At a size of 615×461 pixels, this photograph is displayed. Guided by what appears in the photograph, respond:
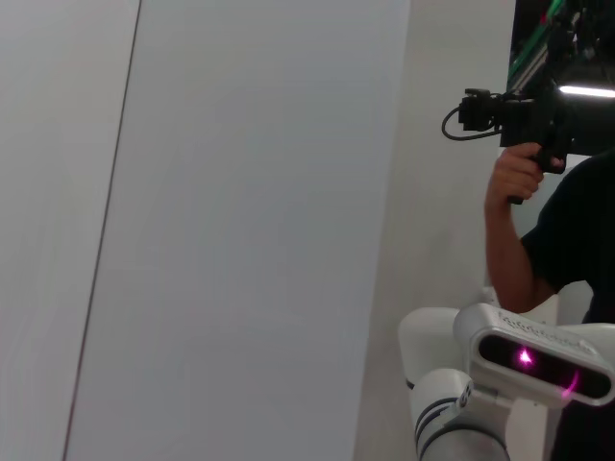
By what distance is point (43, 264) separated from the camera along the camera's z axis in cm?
68.1

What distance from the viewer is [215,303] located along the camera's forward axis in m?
0.80

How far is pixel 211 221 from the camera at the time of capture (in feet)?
2.67

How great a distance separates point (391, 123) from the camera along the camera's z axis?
81.4cm

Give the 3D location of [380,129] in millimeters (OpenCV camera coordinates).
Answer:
(110, -145, 814)

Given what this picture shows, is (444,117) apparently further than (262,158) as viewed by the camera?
Yes

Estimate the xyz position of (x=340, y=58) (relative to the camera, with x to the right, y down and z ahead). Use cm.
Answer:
(5.5, -24.6, 82.5)

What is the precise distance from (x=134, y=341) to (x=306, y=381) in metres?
0.24

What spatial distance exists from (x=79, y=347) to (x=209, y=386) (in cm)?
18.4

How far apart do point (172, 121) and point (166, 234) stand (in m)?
0.16

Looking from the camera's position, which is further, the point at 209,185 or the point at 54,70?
the point at 209,185

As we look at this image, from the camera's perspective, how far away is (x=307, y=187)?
0.81 meters

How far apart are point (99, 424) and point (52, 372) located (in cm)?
11.0

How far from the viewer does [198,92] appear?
2.726 feet

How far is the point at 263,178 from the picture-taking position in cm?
81.5

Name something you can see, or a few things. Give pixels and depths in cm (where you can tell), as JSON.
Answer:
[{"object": "pale wall", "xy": [241, 231], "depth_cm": 80.9}, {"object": "person", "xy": [567, 231]}]

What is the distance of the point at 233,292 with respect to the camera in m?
0.80
